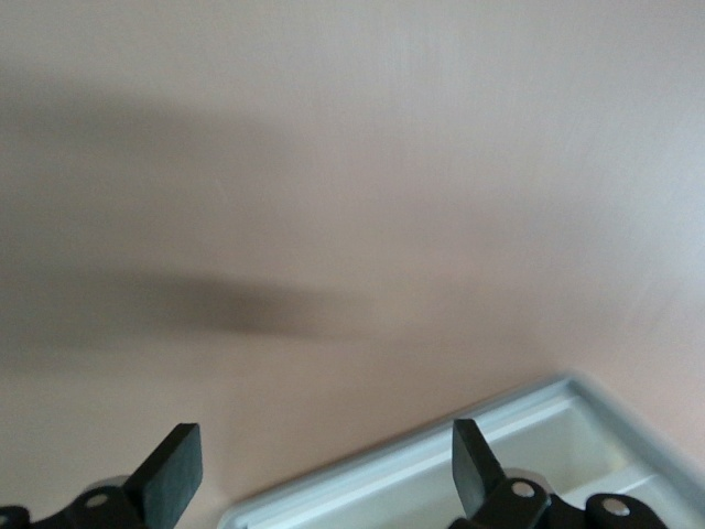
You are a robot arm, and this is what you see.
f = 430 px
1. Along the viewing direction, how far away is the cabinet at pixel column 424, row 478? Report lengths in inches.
11.3 in
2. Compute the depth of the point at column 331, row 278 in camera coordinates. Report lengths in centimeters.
24.6 cm
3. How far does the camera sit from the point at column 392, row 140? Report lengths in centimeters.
22.1 cm
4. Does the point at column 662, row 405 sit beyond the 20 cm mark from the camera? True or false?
true
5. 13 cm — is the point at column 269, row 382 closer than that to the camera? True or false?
false
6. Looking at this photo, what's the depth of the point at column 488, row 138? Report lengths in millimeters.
232 mm
